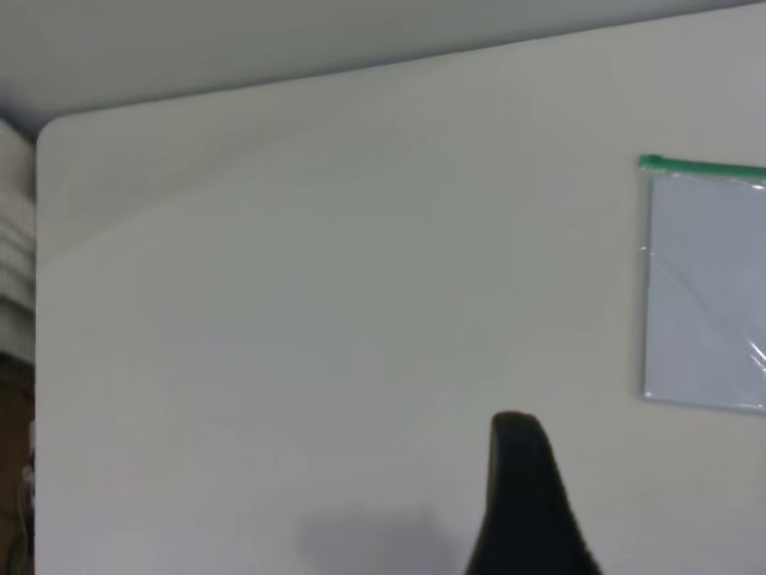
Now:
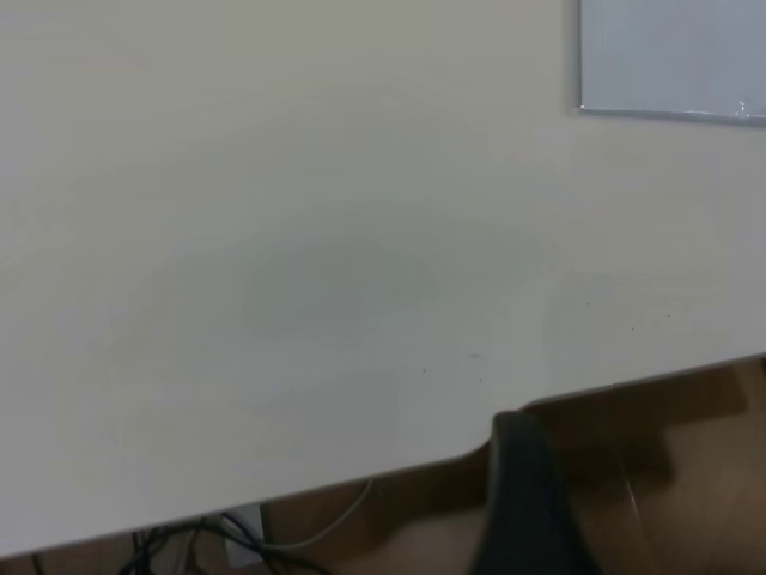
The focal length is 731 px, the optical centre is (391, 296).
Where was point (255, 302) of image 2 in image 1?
[364, 555]
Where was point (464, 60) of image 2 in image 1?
[542, 338]
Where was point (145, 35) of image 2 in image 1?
[278, 304]
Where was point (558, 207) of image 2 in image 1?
[617, 482]
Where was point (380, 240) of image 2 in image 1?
[466, 503]
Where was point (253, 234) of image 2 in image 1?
[363, 492]
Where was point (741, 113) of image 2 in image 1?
out of view
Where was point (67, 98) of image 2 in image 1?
[216, 361]
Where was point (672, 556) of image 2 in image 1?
out of view
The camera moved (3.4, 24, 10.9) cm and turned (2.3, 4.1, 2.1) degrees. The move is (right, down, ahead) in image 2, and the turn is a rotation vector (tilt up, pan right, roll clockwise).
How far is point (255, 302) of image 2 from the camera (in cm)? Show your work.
In image 1: (364, 555)
Lens distortion: small
Without the rotation = (364, 555) rotated by (-2.3, -4.1, -2.1) degrees = (321, 592)
Disparity in y = 592 − 302 = 290 px
Pixels from centre = 592 − 296 = 296 px
Depth = (focal length × move down − pixels from centre × move ahead) ÷ disparity = (731 × 24 − 296 × 10.9) ÷ 290 = (17544 − 3226.4) ÷ 290 = 14317.6 ÷ 290 = 49.4 cm
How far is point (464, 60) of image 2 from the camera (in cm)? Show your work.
In image 1: (542, 338)
Lens distortion: small
Without the rotation = (542, 338) rotated by (-2.3, -4.1, -2.1) degrees = (490, 362)
Disparity in y = 362 − 60 = 302 px
Pixels from centre = 362 − 296 = 66 px
Depth = (focal length × move down − pixels from centre × move ahead) ÷ disparity = (731 × 24 − 66 × 10.9) ÷ 302 = (17544 − 719.4) ÷ 302 = 16824.6 ÷ 302 = 55.7 cm
